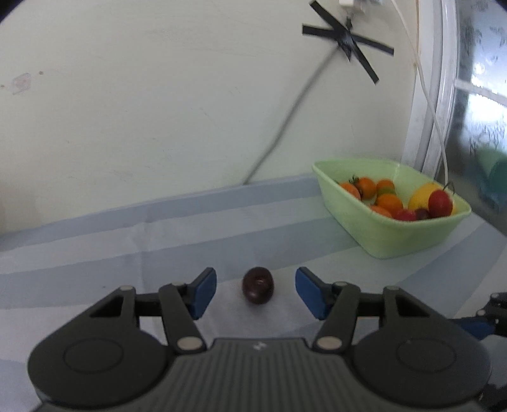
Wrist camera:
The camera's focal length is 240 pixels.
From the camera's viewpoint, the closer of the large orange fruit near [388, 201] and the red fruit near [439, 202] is the red fruit.
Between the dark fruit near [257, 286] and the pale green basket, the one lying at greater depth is the pale green basket.
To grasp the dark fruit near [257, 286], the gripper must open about 2 cm.
